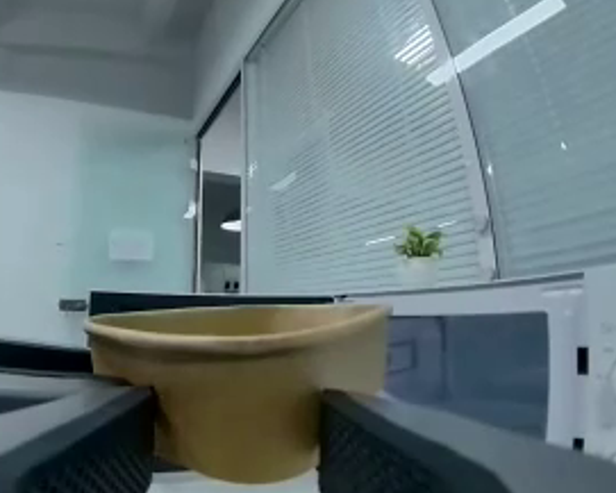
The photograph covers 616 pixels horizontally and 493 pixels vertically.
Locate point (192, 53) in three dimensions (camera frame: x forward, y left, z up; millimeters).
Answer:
(2535, 931, 1657)

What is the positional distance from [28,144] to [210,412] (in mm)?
2554

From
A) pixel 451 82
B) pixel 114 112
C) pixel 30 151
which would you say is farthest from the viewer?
pixel 114 112

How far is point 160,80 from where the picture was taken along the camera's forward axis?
92.17 inches

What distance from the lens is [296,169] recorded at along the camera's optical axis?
1.23 m

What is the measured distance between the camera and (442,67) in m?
0.73

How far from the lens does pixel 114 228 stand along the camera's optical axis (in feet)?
6.58

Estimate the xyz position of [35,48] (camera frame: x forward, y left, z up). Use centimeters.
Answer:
(180.6, 198.8, 150.9)

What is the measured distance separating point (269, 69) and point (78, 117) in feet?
4.96

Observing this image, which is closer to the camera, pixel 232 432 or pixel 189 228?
pixel 232 432

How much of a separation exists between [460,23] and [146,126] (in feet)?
7.24

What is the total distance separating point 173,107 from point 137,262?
48.73 inches

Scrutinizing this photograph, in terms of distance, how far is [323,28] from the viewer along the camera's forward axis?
1.13 meters

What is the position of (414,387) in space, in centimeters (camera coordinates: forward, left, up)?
(62.2, -20.2, -25.7)

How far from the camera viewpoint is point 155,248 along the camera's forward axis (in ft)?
7.01

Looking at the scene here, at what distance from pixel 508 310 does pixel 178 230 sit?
221.1 cm

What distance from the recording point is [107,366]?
0.10 meters

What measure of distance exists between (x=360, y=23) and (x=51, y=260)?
2103 millimetres

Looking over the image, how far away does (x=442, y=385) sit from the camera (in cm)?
63.2

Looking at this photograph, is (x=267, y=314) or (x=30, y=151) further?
(x=30, y=151)

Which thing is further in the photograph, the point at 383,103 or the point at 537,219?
the point at 383,103

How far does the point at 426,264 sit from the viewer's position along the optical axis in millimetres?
481

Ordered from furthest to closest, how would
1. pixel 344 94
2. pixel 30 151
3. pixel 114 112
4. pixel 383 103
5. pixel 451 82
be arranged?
pixel 114 112 > pixel 30 151 > pixel 344 94 > pixel 383 103 > pixel 451 82
